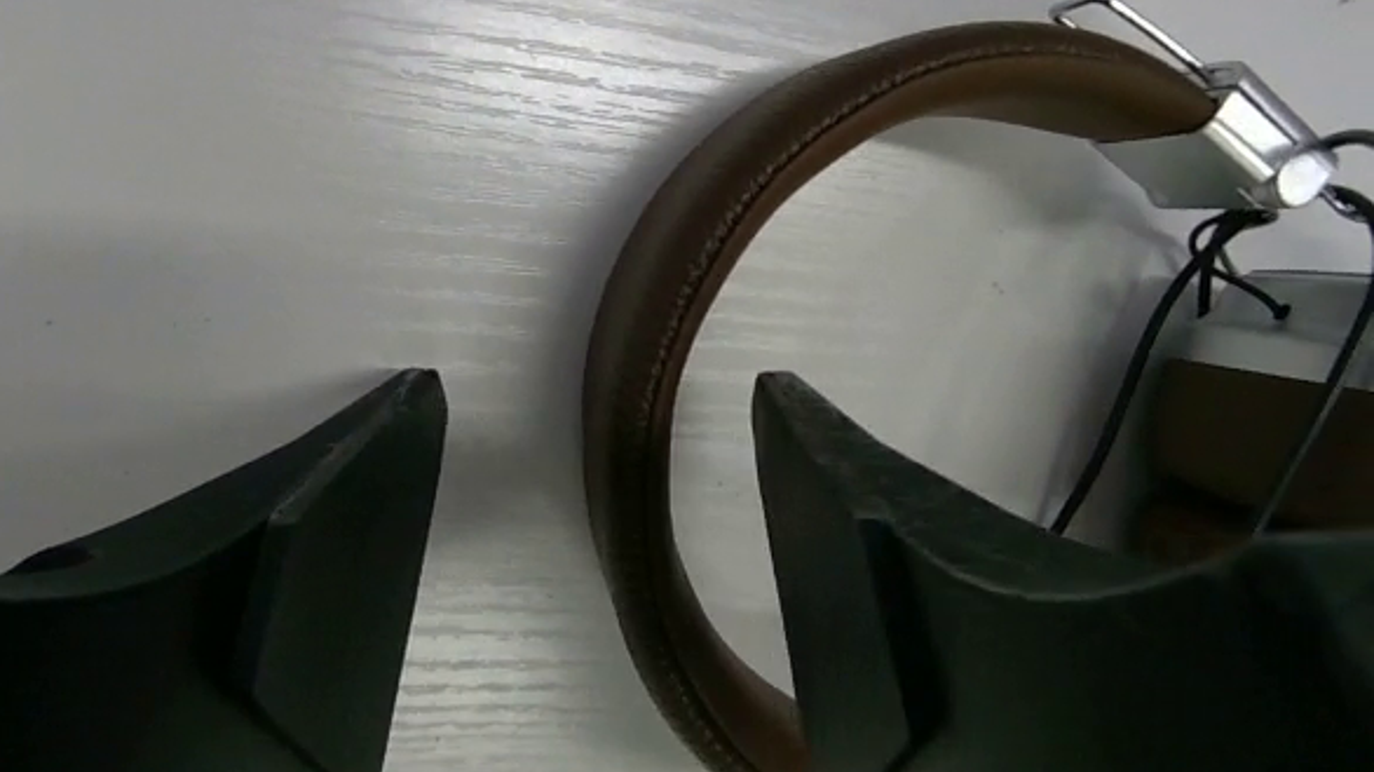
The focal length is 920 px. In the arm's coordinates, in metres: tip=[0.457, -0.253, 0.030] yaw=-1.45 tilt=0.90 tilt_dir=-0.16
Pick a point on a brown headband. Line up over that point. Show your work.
Brown headband: at (648, 299)
Spot straight below the gripper: (594, 387)
Error right in the picture ~ 0.005 m
Error up in the picture ~ 0.016 m
Picture right, in the arm's axes = (cos(yaw), sin(yaw)) = (cos(-1.45), sin(-1.45)) = (0.121, -0.993)
Picture up, in the arm's axes = (-sin(yaw), cos(yaw)) = (0.993, 0.121)
Move = error right * picture right + error up * picture up = 0.005 * (0.121, -0.993) + 0.016 * (0.993, 0.121) = (0.016, -0.003) m
Target = tip + move = (0.457, -0.253) + (0.016, -0.003) = (0.473, -0.256) m
Length of the move = sqrt(0.016**2 + (-0.003)**2) = 0.016 m
Already lined up (within 0.02 m)? 0.016 < 0.02, so yes
